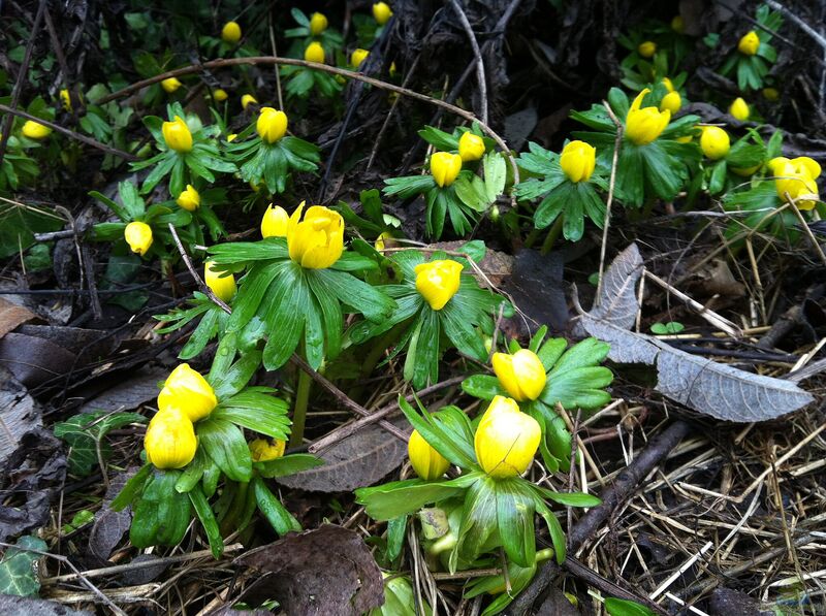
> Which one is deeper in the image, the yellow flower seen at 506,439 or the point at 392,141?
The point at 392,141 is the more distant one.
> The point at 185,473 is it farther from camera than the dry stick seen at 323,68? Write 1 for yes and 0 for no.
0
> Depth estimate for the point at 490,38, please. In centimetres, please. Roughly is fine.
Somewhere near 44 cm.
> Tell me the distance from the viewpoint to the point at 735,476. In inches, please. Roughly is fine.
It's 14 in away.
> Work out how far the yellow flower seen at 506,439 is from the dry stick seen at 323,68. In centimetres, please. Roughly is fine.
Roughly 26 cm.
